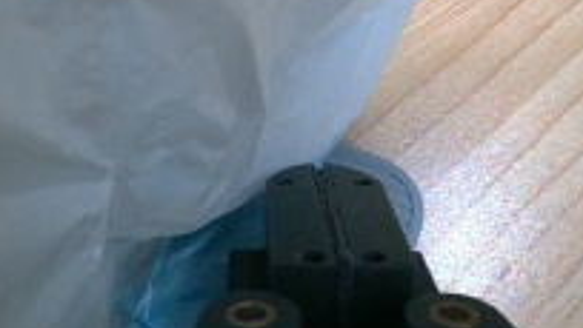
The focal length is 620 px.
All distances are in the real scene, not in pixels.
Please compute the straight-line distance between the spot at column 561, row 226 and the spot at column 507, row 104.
~4 cm

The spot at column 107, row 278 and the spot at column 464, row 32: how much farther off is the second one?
~6 cm

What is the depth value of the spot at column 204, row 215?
~11 cm

